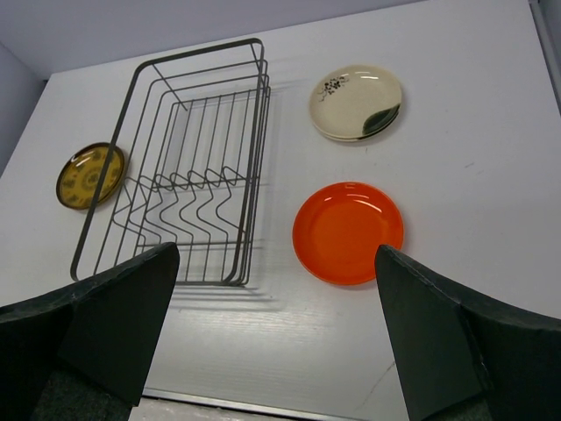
Query: For this image, is the camera closer to the dark blotch seen at (380, 119) or not, when compared with the brown-yellow patterned plate seen at (88, 174)? (Y/N)
Result: Y
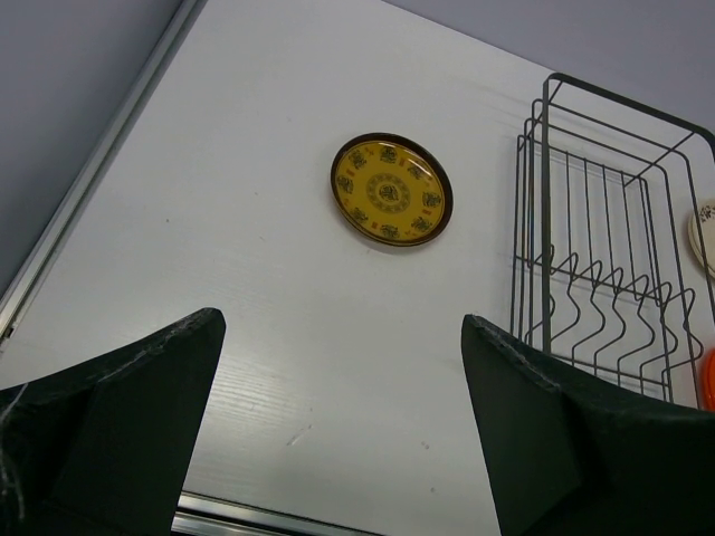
Query: For this image, is the camera closer to the spot at (39, 89) or not, when compared with the spot at (238, 154)? (Y/N)
Result: Y
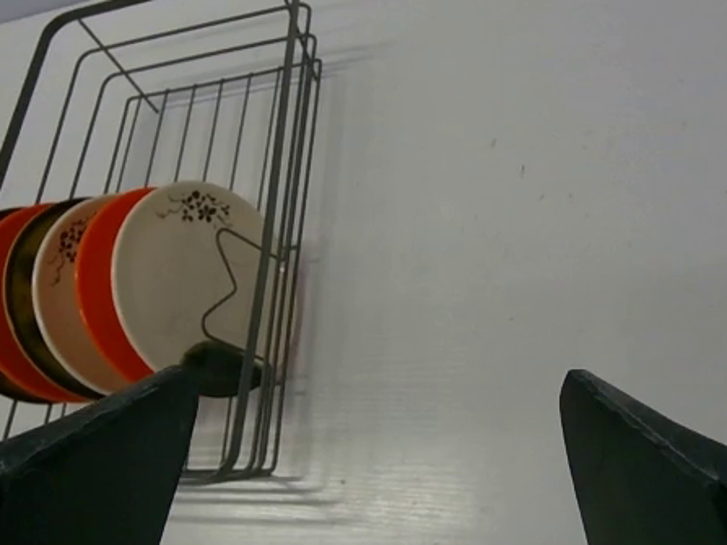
Query: For this image, is the camera closer to the spot at (586, 352) or not, when compared with the spot at (716, 495)? (Y/N)
Result: N
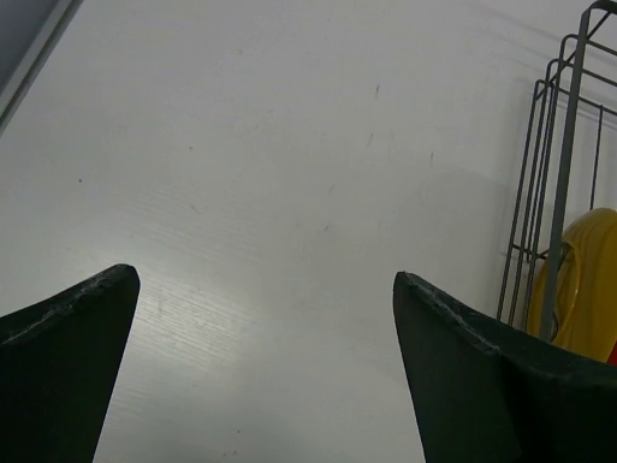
Query: For this image, is the camera closer to the yellow plate seen at (594, 283) or not, when compared with the spot at (152, 6)? (Y/N)
Result: Y
